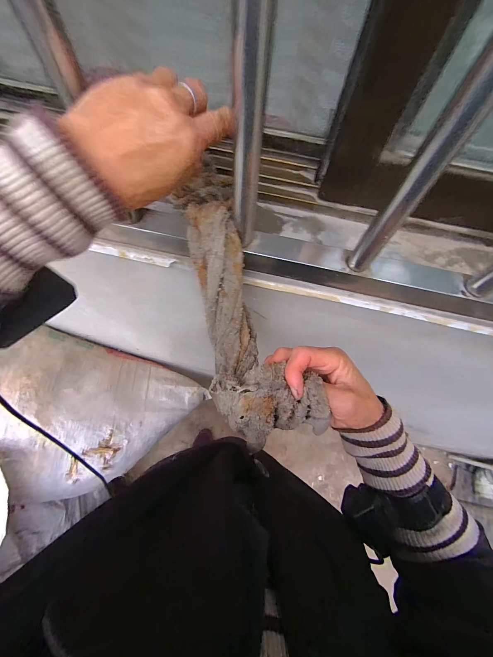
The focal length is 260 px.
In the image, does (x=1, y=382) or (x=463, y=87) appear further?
(x=1, y=382)

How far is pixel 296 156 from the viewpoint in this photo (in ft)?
1.060

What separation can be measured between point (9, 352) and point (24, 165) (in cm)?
60.1

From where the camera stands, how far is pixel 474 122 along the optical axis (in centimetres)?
14.1

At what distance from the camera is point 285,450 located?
3.866 ft

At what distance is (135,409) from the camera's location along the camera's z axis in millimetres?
643

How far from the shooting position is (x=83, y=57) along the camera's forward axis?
0.425 metres

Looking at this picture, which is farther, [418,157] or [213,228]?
[213,228]

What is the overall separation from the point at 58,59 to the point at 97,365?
0.606 meters

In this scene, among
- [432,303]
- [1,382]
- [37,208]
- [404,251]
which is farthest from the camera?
[1,382]

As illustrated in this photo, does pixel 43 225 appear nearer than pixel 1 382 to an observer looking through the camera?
Yes

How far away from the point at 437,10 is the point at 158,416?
74.0cm

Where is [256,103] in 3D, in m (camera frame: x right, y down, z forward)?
(0.006, -0.135, 0.157)

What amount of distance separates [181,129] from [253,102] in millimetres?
46

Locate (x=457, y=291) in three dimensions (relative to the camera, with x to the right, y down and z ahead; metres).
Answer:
(0.209, -0.036, 0.258)

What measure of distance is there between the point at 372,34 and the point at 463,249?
242 millimetres

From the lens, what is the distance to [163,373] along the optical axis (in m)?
0.727

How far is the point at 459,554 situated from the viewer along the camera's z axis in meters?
0.244

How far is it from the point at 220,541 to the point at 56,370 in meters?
0.568

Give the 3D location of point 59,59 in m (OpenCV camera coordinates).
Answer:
(-0.112, -0.161, 0.157)

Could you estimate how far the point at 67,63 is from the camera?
15.9cm

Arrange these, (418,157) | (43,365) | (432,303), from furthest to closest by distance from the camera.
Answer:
(43,365) > (432,303) > (418,157)

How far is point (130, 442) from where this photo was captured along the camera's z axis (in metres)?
0.626
